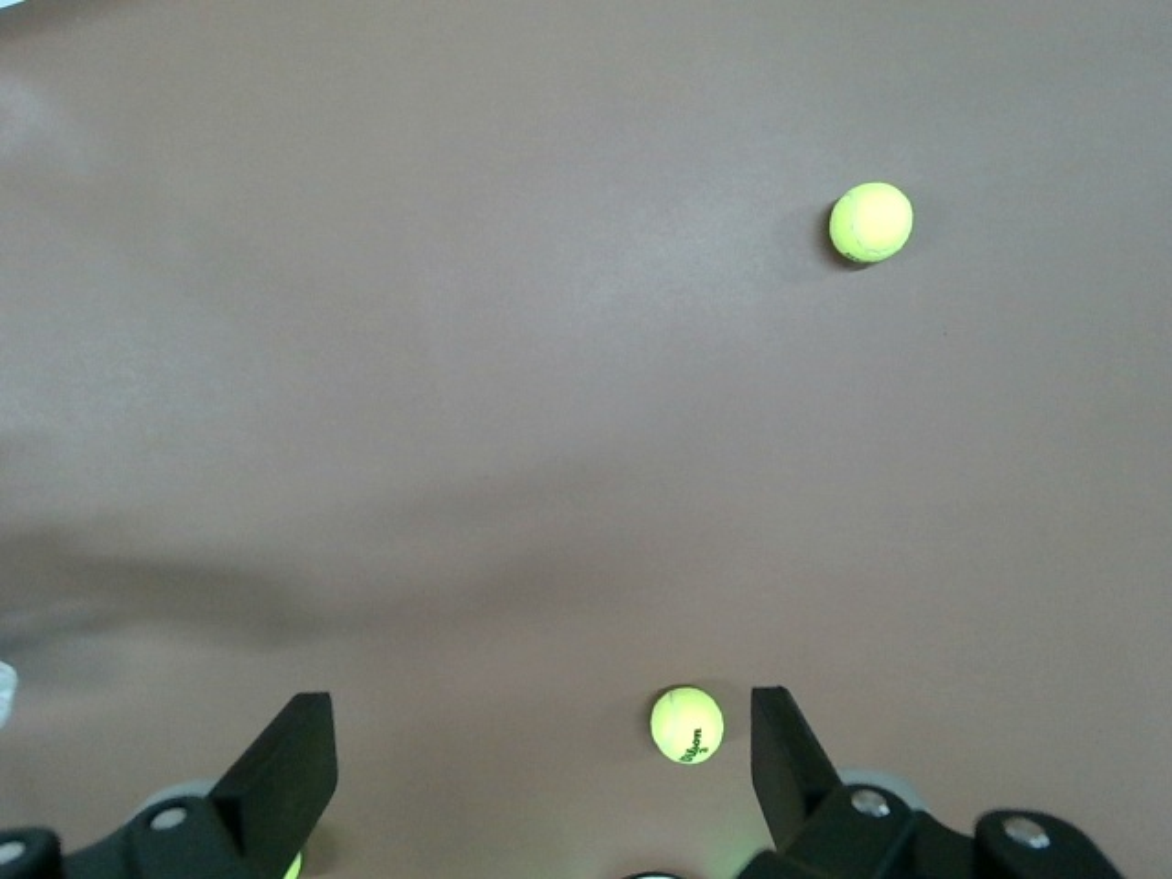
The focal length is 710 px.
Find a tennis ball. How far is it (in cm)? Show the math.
Pixel: (685, 715)
Edges: (686, 687), (686, 762)
Size in the image = 762 - 687 = 75 px
Actual size ≈ 6.5 cm
Depth = focal length · actual size / size in the image = 710 · 6.5 / 75 = 61.5 cm
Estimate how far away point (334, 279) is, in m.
0.647
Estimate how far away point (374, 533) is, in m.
0.681
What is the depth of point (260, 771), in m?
0.119
